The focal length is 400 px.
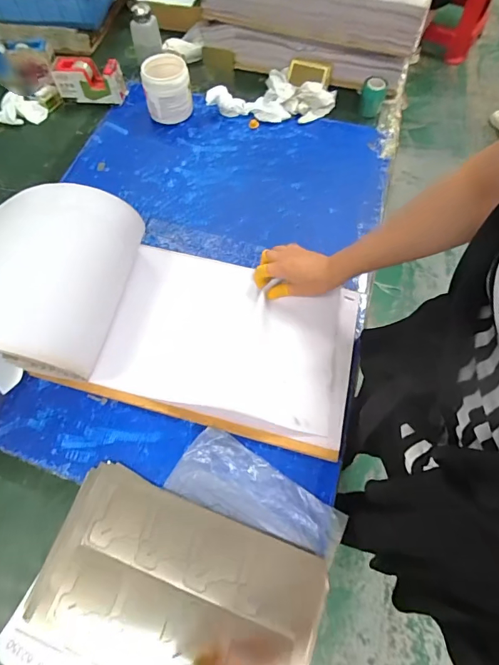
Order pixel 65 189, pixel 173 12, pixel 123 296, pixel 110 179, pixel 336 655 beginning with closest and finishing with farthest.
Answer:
pixel 65 189 → pixel 123 296 → pixel 110 179 → pixel 173 12 → pixel 336 655

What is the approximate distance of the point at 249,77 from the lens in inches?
35.34

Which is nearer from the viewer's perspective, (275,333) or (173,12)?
(275,333)

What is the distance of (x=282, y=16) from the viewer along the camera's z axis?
2.537ft

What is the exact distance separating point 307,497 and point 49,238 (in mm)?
500

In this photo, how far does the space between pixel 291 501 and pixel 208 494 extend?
0.11m

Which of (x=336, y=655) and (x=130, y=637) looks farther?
(x=336, y=655)

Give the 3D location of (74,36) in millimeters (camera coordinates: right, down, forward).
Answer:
(-415, -703, 854)

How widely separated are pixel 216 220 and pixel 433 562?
1.892 ft

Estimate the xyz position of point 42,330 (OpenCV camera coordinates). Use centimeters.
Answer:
(-29.8, -0.6, 56.2)

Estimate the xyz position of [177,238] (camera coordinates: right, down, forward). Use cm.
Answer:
(-13.4, -17.7, 71.4)

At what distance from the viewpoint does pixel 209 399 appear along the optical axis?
0.62 meters

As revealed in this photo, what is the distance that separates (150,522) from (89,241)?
0.39 metres

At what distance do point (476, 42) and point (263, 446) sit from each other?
103.70 inches

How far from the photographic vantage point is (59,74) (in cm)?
76.7

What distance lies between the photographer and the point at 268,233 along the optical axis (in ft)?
2.38

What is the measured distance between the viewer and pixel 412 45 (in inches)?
30.25

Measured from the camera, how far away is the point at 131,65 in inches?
35.49

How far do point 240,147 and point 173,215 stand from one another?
22.2 centimetres

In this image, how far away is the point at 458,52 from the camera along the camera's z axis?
6.709 feet

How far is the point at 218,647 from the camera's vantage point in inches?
19.27

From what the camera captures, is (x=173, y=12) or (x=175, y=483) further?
(x=173, y=12)

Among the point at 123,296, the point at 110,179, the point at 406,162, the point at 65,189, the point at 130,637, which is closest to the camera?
the point at 130,637
